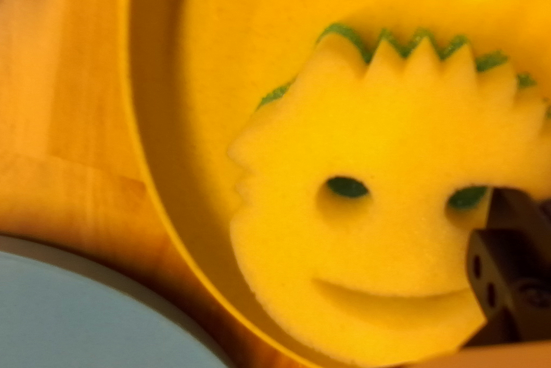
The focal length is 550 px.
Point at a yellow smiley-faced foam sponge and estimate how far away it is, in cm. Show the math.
Location: (379, 145)
Edge pixels: (290, 335), (474, 54)
Size in the image = √((474 - 290)² + (335 - 54)²) = 336 px
Real size ≈ 9.6 cm
Depth = focal length · real size / size in the image = 550 · 9.6 / 336 = 15.7 cm
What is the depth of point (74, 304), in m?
0.222
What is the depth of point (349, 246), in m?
0.159
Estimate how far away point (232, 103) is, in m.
0.181
